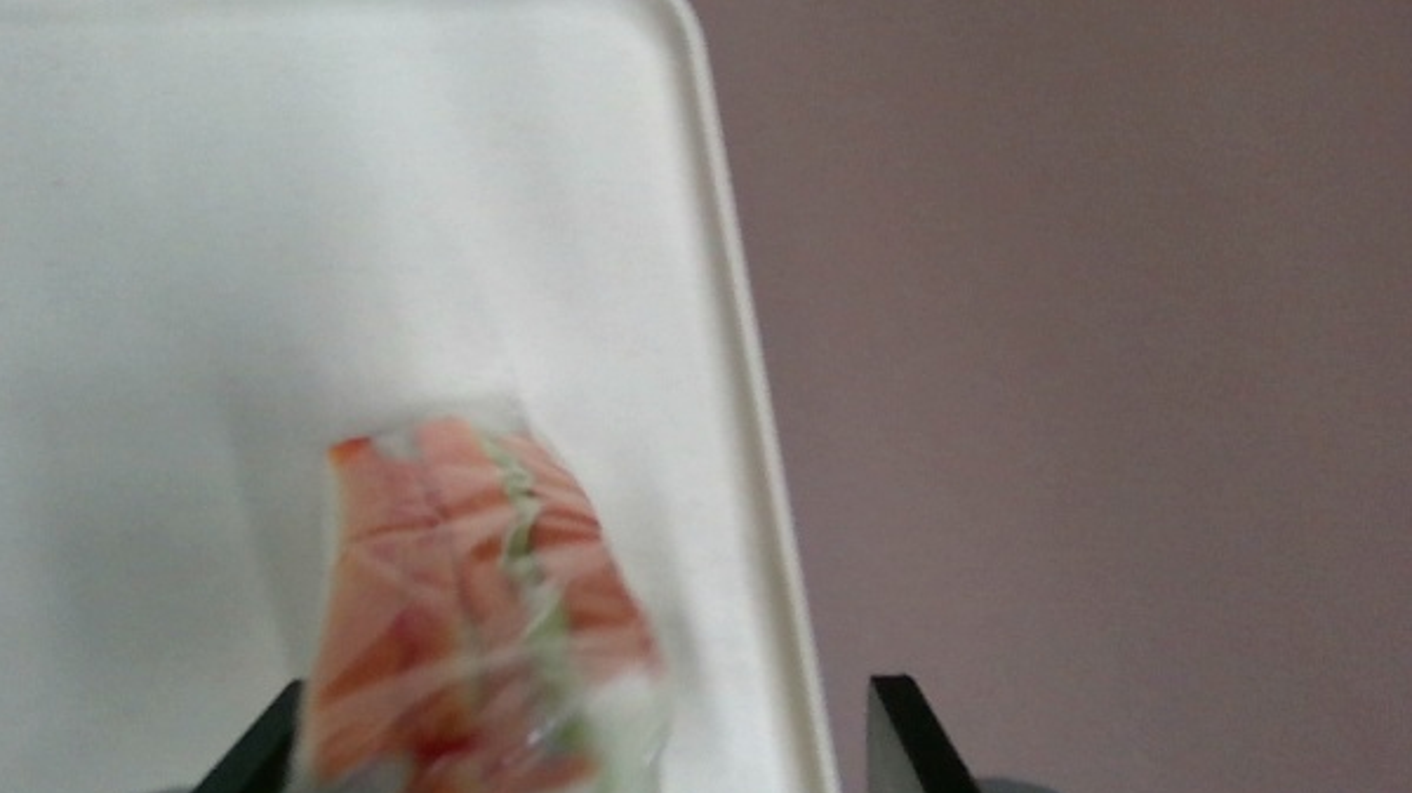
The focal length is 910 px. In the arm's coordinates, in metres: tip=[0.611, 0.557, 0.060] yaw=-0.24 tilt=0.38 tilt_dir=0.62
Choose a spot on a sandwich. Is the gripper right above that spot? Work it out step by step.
Sandwich: at (483, 669)
Where the gripper would land: (612, 686)
Error right in the picture ≈ -0.022 m
Error up in the picture ≈ 0.006 m
Picture right, in the arm's axes = (cos(yaw), sin(yaw)) = (cos(-0.24), sin(-0.24)) = (0.971, -0.238)
Picture up, in the arm's axes = (-sin(yaw), cos(yaw)) = (0.238, 0.971)
Move = error right × picture right + error up × picture up = -0.022 × (0.971, -0.238) + 0.006 × (0.238, 0.971) = (-0.020, 0.011) m
Goal = tip + move = (0.611, 0.557) + (-0.020, 0.011) = (0.591, 0.568) m
Length of the move = √((-0.020)² + 0.011²) = 0.023 m
Lined up (within 0.02 m)? 0.023 ≥ 0.02, so no
